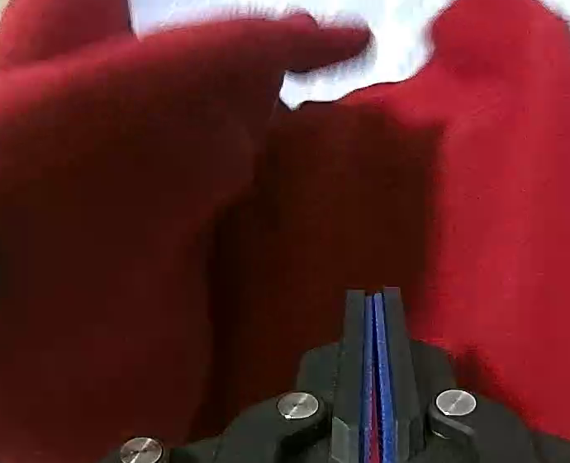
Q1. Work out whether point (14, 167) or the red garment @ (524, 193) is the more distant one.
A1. The red garment @ (524, 193).

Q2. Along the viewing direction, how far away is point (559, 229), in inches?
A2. Roughly 5.2 in.

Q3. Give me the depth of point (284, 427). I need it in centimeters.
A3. Roughly 7.2 cm.

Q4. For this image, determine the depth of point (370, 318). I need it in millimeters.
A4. Roughly 103 mm.

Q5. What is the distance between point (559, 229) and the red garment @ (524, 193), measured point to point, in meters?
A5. Roughly 0.017 m.

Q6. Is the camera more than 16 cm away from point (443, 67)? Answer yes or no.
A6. Yes.

